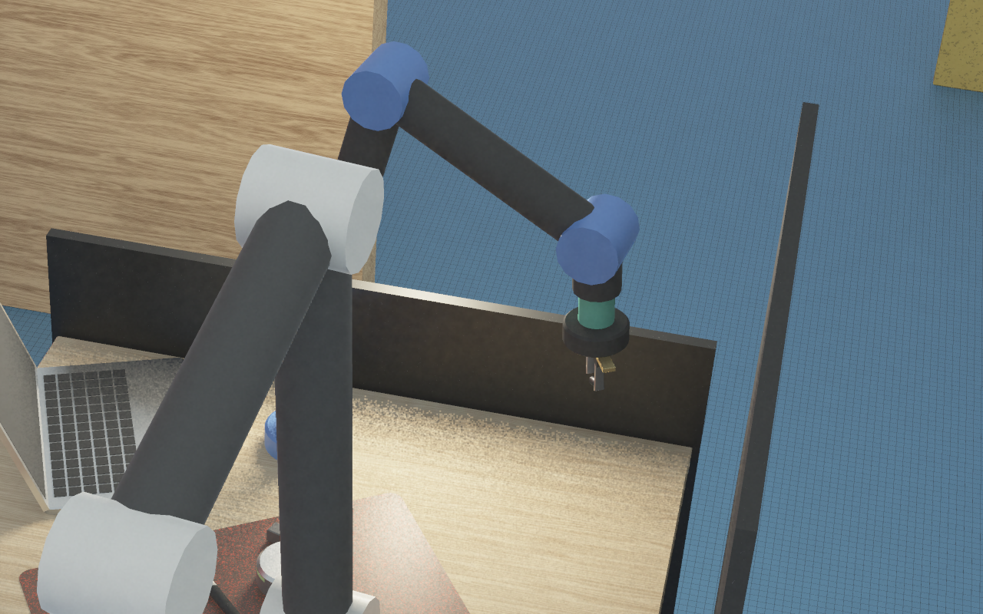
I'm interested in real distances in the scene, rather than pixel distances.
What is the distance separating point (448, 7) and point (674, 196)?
1.076 m

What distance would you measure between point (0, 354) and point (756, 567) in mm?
1690

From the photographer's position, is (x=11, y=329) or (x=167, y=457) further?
(x=11, y=329)

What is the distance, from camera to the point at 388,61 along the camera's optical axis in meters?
2.465

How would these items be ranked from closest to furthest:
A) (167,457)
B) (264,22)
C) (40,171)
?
(167,457) → (264,22) → (40,171)

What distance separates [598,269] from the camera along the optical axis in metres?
2.466

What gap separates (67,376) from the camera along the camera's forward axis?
2.908 metres

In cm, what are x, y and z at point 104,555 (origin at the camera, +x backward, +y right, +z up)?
(-166.4, -30.5, -19.6)

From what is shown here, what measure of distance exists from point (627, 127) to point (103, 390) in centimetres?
258.7

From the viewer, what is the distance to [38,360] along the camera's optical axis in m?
4.294

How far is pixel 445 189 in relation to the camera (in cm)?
495.6

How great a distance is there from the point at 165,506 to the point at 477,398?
1.241 metres

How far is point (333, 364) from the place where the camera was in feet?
6.807

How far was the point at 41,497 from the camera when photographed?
2666mm

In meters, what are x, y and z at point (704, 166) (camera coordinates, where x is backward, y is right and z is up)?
(-5.129, 0.517, 0.342)

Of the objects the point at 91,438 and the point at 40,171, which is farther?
the point at 40,171

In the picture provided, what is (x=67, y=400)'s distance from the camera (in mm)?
2864

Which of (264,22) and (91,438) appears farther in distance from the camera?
(264,22)

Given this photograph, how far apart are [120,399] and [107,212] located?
1442 millimetres

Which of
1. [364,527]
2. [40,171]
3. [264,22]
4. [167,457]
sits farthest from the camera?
[40,171]

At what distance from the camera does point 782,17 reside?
5833mm

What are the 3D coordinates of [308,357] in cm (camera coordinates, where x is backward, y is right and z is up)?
(-206.1, -17.9, -4.9)

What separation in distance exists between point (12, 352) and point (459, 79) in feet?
8.972
